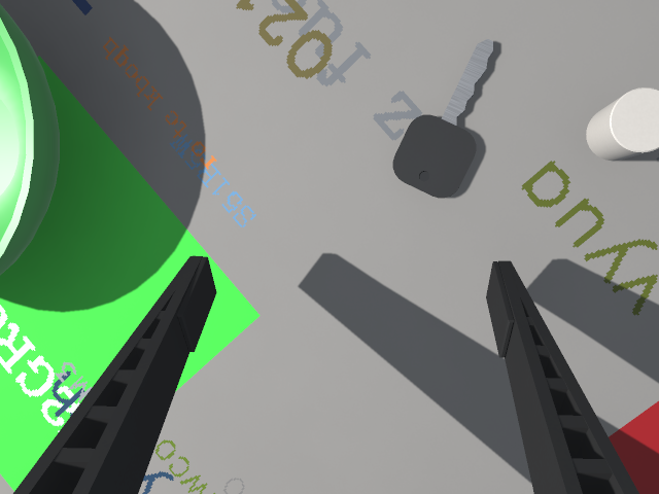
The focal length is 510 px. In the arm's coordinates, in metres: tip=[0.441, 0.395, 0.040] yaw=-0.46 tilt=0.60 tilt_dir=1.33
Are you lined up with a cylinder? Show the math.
Cylinder: pixel (632, 125)
Going straight down, the gripper lands at: (363, 268)
Gap right in the image ≈ 0.089 m
Gap up in the image ≈ 0.052 m
Image right, in the arm's axes = (cos(yaw), sin(yaw)) = (cos(-0.46), sin(-0.46)) = (0.896, -0.444)
Image up, in the arm's axes = (-sin(yaw), cos(yaw)) = (0.444, 0.896)
Move = gap right × image right + gap up × image up = 0.089 × (0.896, -0.444) + 0.052 × (0.444, 0.896) = (0.103, 0.007) m
Target = tip + move = (0.441, 0.395) + (0.103, 0.007) = (0.544, 0.402) m
Distance to move = √(0.103² + 0.007²) = 0.103 m
Lined up (within 0.02 m)? 0.103 ≥ 0.02, so no
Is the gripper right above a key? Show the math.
Key: pixel (443, 138)
Going straight down, the gripper lands at: (363, 268)
Gap right in the image ≈ 0.031 m
Gap up in the image ≈ 0.051 m
Image right, in the arm's axes = (cos(yaw), sin(yaw)) = (cos(-0.46), sin(-0.46)) = (0.896, -0.444)
Image up, in the arm's axes = (-sin(yaw), cos(yaw)) = (0.444, 0.896)
Move = gap right × image right + gap up × image up = 0.031 × (0.896, -0.444) + 0.051 × (0.444, 0.896) = (0.050, 0.032) m
Target = tip + move = (0.441, 0.395) + (0.050, 0.032) = (0.491, 0.427) m
Distance to move = √(0.050² + 0.032²) = 0.059 m
Lined up (within 0.02 m)? 0.059 ≥ 0.02, so no
